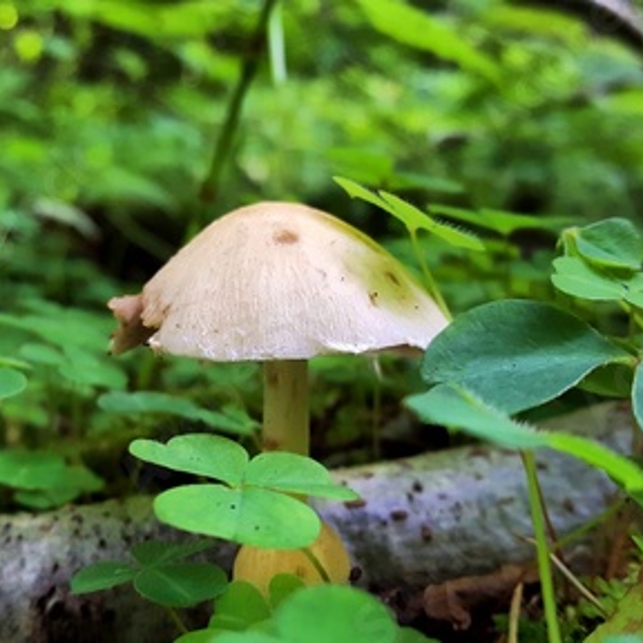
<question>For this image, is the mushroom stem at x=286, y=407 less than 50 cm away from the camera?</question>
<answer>Yep</answer>
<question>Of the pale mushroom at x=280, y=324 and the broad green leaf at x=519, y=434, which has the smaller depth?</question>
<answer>The broad green leaf</answer>
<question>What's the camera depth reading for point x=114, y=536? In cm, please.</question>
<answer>Approximately 23.8 cm</answer>
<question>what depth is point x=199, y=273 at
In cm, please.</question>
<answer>Approximately 21.2 cm</answer>
